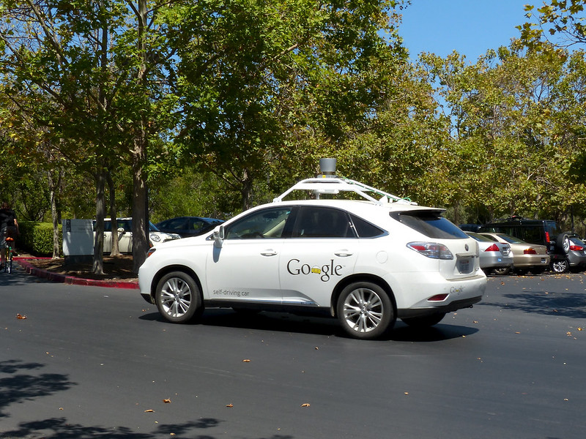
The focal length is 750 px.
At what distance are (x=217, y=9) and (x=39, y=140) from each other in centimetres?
746

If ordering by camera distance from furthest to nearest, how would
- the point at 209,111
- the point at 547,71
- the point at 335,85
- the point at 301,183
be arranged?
1. the point at 547,71
2. the point at 335,85
3. the point at 209,111
4. the point at 301,183

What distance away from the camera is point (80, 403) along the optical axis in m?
6.09

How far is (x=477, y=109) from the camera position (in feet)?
129

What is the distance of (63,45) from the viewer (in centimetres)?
1825

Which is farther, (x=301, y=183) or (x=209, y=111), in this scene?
(x=209, y=111)

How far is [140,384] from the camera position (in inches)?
268

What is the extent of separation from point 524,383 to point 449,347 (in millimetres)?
1961

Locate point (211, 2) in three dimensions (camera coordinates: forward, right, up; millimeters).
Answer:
(16172, -1767, 4700)

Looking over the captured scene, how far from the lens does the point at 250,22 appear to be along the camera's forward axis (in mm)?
16688

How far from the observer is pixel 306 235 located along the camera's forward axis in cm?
983

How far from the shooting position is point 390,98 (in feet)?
88.3

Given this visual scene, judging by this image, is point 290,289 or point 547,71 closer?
point 290,289

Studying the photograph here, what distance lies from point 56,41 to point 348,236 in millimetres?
11459

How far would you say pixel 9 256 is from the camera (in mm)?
20109

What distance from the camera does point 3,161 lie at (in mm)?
29891

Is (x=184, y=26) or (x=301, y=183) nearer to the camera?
(x=301, y=183)

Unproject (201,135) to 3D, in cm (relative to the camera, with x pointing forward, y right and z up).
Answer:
(1722, -212, 193)

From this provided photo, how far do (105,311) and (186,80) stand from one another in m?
6.97

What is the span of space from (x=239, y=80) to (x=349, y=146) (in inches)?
370

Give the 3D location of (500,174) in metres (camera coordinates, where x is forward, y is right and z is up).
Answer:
(37.09, 10.31, 2.24)

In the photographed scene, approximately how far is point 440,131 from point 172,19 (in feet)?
48.1

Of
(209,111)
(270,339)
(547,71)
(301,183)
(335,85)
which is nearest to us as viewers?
(270,339)
